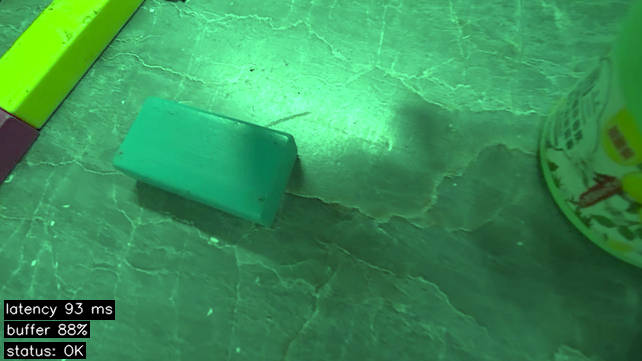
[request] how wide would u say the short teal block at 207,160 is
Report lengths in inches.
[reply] 1.2
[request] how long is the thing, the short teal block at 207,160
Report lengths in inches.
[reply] 2.5
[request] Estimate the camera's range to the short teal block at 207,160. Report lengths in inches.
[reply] 4.6
